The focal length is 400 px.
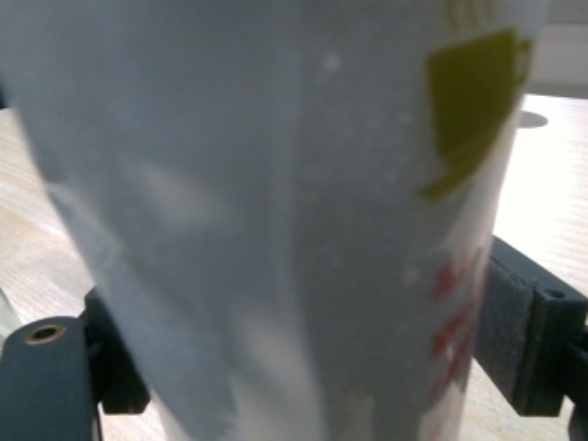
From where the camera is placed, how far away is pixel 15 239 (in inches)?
9.28

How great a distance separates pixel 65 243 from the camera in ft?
0.752

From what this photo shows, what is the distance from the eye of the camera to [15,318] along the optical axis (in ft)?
0.489

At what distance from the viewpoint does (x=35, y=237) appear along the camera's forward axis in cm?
23.7

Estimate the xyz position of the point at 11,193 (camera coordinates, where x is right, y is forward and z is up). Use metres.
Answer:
(-0.210, 0.287, 0.020)

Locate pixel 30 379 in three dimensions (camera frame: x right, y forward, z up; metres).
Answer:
(-0.036, 0.053, -0.022)

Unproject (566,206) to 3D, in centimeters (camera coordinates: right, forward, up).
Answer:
(15.3, 22.9, 0.8)

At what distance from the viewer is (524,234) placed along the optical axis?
8.31 inches

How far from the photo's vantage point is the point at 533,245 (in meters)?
0.203

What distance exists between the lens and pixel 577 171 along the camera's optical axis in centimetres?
26.0

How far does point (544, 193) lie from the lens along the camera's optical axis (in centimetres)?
24.2

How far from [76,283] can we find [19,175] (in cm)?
17.2

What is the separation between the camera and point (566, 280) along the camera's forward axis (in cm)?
18.2
